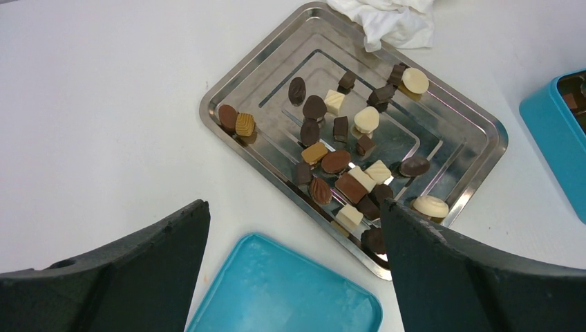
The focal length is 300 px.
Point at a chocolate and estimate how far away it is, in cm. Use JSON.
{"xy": [336, 159], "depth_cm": 37.1}
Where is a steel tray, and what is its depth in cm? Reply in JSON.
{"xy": [436, 127], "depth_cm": 39.6}
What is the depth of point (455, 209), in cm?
35.8
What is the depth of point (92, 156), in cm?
40.4
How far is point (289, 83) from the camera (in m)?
0.423
